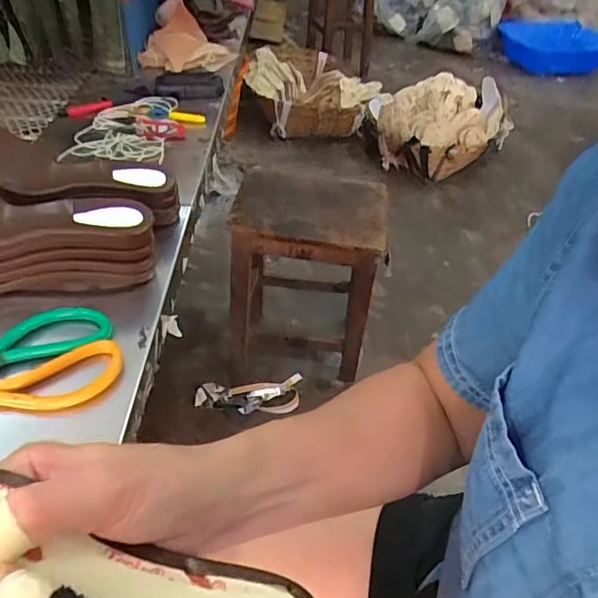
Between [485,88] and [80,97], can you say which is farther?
[485,88]

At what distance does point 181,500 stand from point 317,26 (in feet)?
8.729

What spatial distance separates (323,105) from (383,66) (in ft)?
2.554

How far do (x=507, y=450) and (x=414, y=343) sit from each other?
1.289 meters

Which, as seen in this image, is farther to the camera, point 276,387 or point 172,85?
point 276,387

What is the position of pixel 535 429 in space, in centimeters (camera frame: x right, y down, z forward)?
(10.5, 5.8, 23.5)

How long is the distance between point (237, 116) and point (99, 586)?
1950mm

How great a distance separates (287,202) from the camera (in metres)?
1.110

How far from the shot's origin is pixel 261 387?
1.305 m

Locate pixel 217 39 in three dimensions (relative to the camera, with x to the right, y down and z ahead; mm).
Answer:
(-149, -477, 968)

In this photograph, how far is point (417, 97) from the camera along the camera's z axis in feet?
6.792

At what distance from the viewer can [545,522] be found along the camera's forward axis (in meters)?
0.214

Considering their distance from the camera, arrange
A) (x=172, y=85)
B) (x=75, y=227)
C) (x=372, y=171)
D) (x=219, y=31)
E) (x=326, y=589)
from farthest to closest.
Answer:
(x=372, y=171), (x=219, y=31), (x=172, y=85), (x=75, y=227), (x=326, y=589)

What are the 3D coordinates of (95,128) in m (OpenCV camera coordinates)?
(-0.283, -0.238, 0.734)

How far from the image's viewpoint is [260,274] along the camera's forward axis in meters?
1.363

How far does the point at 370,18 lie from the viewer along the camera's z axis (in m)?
2.578

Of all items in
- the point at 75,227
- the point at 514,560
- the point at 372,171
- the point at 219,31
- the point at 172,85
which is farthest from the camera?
the point at 372,171

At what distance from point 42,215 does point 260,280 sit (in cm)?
92.9

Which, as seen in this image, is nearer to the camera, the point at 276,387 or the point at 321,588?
the point at 321,588

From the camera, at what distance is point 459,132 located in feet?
6.429

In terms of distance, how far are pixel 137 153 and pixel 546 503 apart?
0.642 metres

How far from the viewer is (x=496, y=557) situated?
0.238 metres

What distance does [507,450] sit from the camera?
23.2cm
